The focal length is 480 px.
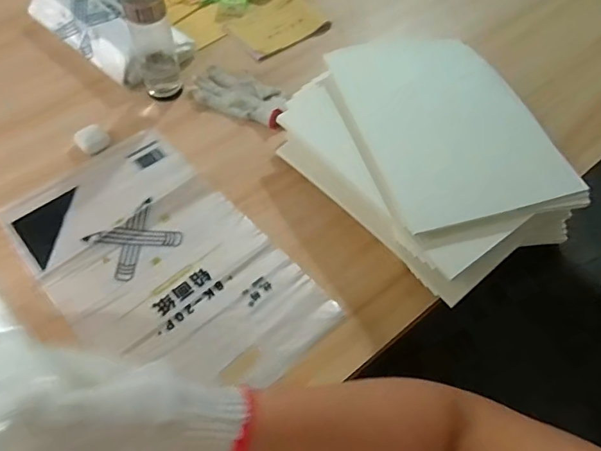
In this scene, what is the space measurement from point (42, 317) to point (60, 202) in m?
0.185

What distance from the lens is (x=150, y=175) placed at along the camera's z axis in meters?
0.757

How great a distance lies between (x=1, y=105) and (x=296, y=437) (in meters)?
0.816

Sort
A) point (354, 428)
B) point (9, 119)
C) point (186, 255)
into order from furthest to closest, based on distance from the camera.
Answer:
point (9, 119) > point (186, 255) > point (354, 428)

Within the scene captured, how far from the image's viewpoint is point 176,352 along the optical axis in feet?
2.036

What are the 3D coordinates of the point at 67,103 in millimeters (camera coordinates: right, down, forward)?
(-410, -214, 841)

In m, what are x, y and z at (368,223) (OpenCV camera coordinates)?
(0.098, -0.002, 0.682)

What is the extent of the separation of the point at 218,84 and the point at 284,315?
459mm

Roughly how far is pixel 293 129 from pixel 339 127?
0.242 feet

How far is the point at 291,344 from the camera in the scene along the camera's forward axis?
0.641 meters

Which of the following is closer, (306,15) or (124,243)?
(124,243)

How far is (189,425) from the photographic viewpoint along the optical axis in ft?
0.875

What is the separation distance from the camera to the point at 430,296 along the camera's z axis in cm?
64.2

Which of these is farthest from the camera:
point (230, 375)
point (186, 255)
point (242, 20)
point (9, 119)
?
point (242, 20)

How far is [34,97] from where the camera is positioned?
0.852m

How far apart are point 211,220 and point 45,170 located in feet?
0.928

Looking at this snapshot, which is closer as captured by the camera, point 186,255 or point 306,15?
point 186,255

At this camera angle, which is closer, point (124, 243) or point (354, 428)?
point (354, 428)

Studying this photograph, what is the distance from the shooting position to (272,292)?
0.668 m

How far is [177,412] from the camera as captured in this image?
0.264m

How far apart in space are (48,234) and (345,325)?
1.479 ft

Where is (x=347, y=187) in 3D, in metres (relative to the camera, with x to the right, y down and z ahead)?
(0.068, -0.054, 0.687)

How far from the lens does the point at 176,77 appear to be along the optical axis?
2.826ft
